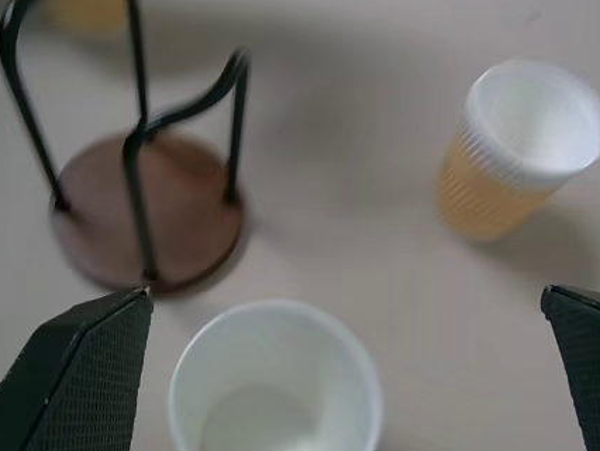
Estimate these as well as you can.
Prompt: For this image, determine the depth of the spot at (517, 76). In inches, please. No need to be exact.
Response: I'd estimate 12 in.

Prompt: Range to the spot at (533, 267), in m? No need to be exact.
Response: 0.33 m.

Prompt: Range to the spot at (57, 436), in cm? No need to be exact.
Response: Close to 6 cm.

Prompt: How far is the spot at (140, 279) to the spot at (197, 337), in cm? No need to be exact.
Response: I get 9 cm.

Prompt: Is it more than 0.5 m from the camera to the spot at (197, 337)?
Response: no

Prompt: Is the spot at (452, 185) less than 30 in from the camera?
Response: yes

